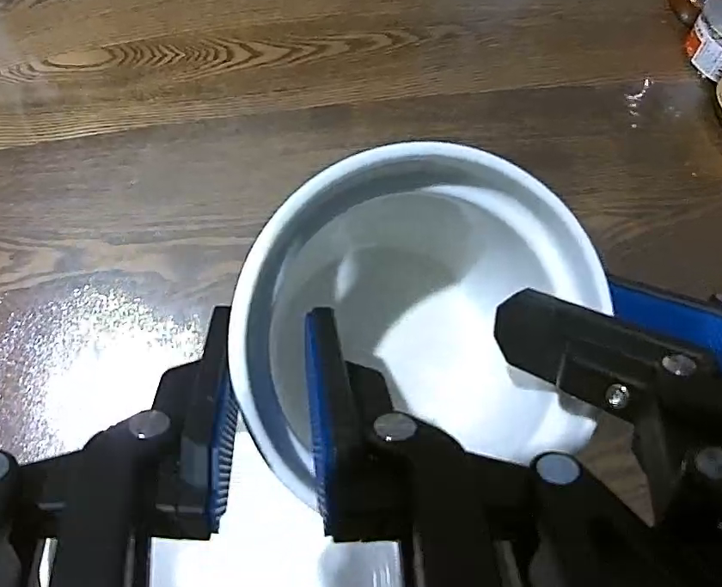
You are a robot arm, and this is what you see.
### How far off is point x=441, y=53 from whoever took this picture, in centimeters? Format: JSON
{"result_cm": 32.7}

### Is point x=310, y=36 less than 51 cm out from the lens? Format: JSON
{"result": true}

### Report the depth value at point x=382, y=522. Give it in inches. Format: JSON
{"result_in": 3.0}

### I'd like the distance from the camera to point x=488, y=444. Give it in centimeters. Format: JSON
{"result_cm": 13.1}

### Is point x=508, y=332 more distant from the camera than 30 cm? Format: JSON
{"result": false}

